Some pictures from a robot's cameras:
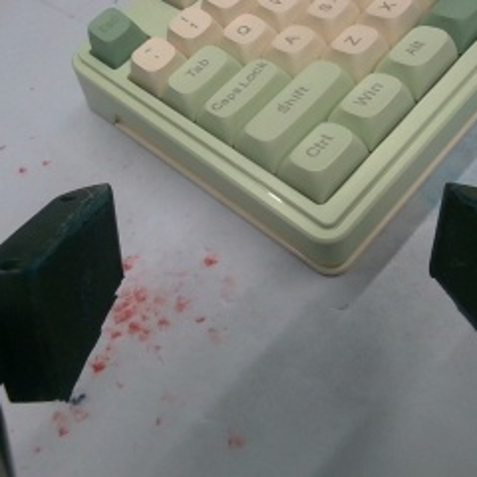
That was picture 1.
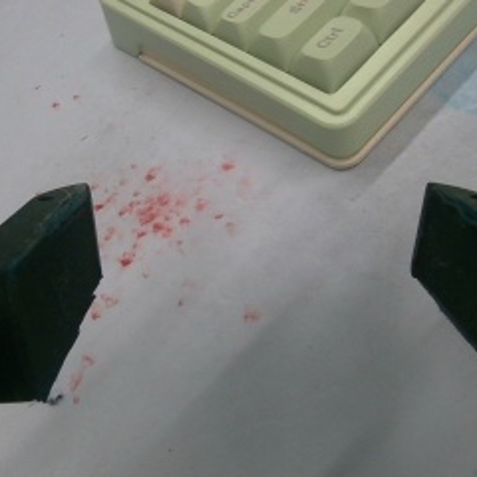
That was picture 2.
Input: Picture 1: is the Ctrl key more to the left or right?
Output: right
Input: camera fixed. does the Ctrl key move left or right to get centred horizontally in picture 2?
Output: left
